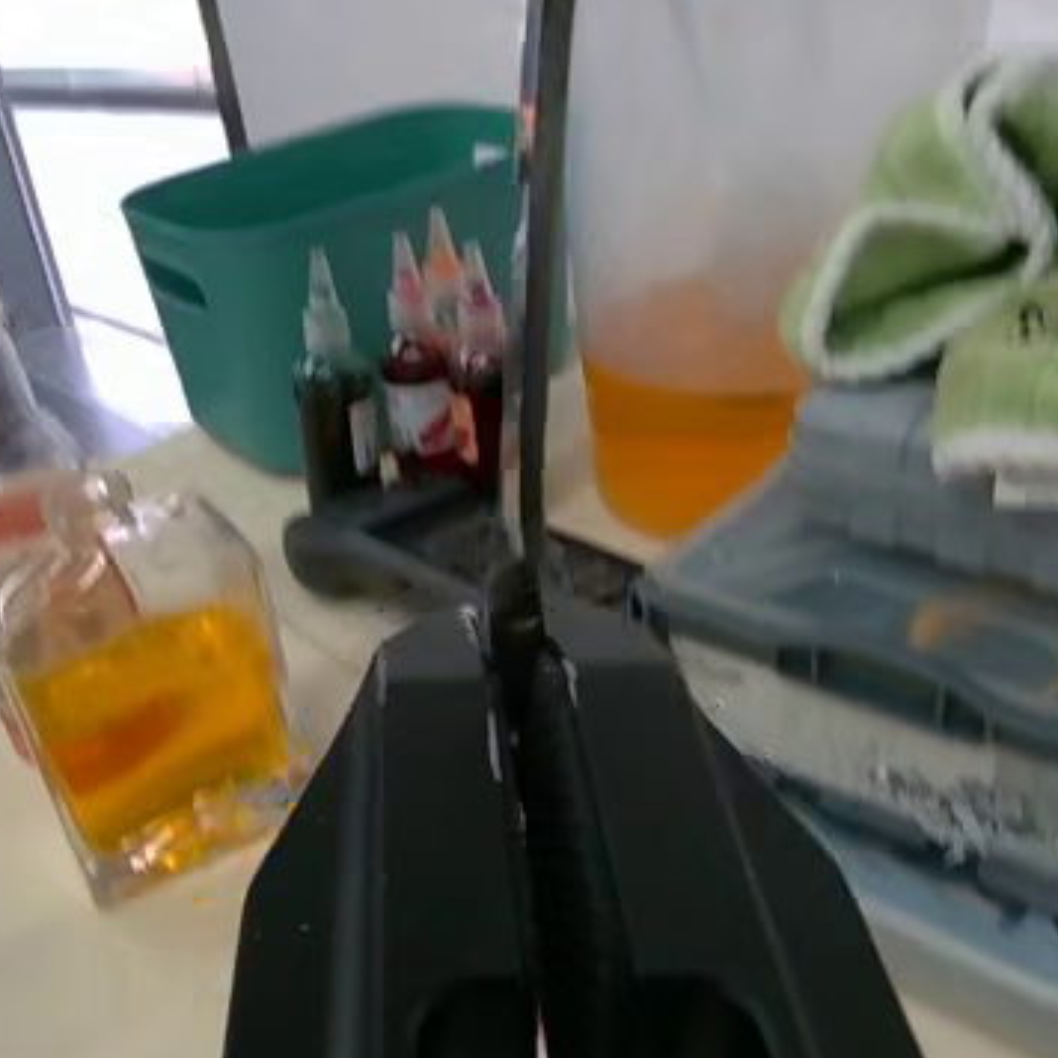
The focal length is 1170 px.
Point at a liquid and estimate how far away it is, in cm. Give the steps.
Location: (161, 726)
Opposite edges: (58, 786), (281, 697)
Size in pixels = sqrt((281 - 58)^2 + (786 - 697)^2) = 240 px
True size: about 8.0 cm
Depth = focal length * true size / size in pixels = 1170 * 8.0 / 240 = 39.0 cm
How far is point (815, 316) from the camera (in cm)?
34.1
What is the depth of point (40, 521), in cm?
42.7
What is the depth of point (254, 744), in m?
0.41
